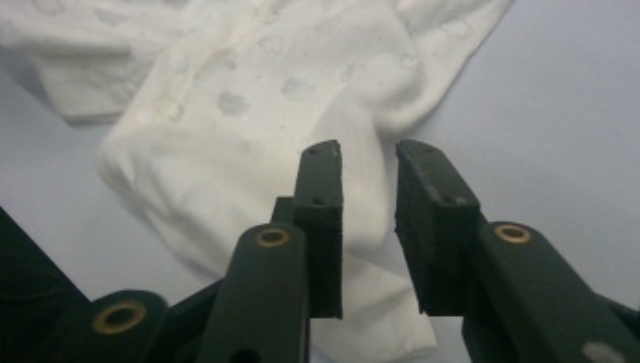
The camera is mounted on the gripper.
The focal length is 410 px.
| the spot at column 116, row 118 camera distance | 250 millimeters |
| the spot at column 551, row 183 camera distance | 162 millimeters |
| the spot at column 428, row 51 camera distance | 204 millimeters |
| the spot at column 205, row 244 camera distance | 174 millimeters |
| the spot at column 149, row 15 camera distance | 259 millimeters |
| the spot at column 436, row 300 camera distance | 83 millimeters |
